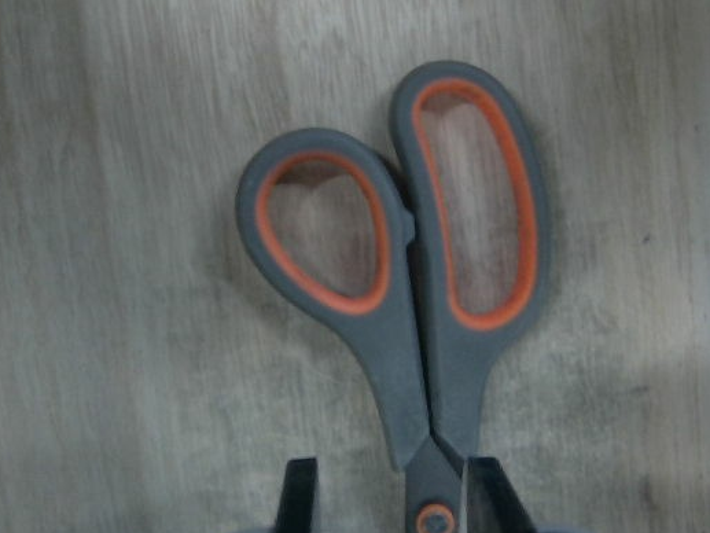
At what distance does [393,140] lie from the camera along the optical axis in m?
0.17

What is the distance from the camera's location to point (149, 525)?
0.18 m

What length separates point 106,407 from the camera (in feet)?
0.58

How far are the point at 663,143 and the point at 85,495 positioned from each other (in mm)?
186

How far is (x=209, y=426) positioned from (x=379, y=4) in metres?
0.12

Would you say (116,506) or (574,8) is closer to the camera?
(574,8)

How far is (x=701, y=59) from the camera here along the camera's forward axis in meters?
0.16

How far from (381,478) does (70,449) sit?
0.09 metres

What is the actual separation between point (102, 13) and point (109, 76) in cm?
1.6

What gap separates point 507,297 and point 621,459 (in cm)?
5.7

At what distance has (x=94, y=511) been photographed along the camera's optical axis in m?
0.18

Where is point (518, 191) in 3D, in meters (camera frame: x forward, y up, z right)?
(0.168, 0.020, 0.043)

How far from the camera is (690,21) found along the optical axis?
6.39 inches

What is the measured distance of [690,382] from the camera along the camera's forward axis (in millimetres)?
176

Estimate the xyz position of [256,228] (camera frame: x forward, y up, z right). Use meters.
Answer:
(0.162, 0.010, -0.025)

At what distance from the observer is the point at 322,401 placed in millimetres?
178

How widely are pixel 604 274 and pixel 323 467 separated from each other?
0.09 m

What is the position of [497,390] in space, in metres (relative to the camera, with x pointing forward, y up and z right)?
(0.178, -0.035, 0.040)

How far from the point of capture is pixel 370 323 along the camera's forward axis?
167mm
